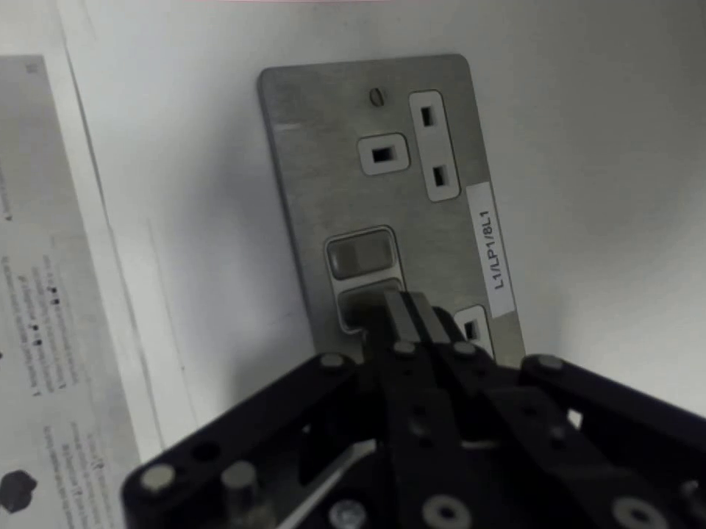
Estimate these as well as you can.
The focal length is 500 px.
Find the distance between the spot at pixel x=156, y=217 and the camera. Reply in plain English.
Roughly 14.2 centimeters.
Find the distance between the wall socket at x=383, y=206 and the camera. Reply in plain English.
Roughly 17.7 centimeters.
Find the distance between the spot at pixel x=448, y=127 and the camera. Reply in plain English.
Roughly 19.2 centimeters.
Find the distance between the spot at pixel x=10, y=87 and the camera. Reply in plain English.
Roughly 12.5 centimeters.
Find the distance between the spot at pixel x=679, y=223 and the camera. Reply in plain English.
Roughly 25.5 centimeters.
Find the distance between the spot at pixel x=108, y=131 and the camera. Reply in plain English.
Roughly 13.6 centimeters.
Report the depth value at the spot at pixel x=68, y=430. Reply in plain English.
Approximately 12.8 centimeters.
